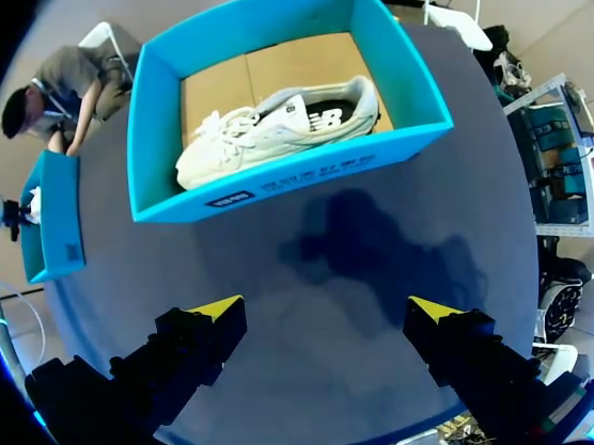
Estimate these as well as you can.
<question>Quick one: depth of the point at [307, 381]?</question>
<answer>333 millimetres</answer>
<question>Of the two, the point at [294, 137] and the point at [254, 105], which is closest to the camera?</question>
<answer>the point at [294, 137]</answer>
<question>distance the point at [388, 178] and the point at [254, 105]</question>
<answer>251 millimetres</answer>
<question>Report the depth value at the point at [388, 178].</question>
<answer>322 millimetres</answer>
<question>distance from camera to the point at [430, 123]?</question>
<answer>215 millimetres</answer>
